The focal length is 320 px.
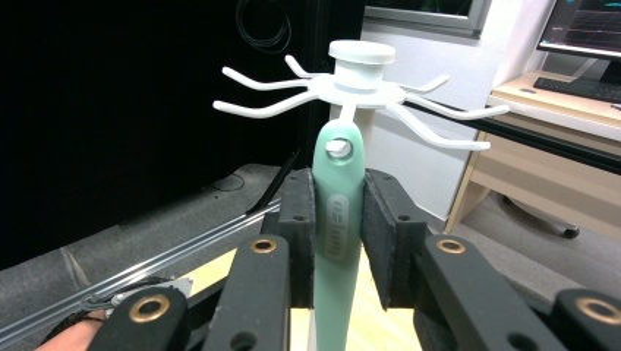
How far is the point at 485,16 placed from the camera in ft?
3.873

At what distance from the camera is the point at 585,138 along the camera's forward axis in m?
1.097

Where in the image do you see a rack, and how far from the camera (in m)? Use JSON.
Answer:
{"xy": [359, 81], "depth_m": 0.120}

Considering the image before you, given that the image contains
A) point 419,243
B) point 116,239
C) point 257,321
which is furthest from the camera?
point 116,239

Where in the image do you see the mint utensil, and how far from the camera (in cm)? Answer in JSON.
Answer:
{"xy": [337, 220], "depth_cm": 10.9}

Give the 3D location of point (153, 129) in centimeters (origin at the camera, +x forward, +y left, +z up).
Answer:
(131.9, 65.2, 19.0)

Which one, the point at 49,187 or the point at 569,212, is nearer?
the point at 49,187

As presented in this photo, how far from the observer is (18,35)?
89.9cm

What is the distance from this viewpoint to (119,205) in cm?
136.6

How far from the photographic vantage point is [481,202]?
192.2 centimetres

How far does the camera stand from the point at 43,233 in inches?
46.74

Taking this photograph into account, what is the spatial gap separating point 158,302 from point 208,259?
142.8 cm

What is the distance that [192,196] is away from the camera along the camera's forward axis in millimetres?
1739

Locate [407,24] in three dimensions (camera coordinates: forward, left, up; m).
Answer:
(1.408, -0.435, 0.672)

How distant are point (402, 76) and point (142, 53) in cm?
110.5

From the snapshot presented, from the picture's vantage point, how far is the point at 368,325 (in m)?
0.497

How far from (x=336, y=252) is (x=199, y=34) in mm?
1380

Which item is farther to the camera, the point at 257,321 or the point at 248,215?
the point at 248,215

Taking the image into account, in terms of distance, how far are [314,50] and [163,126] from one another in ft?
2.422
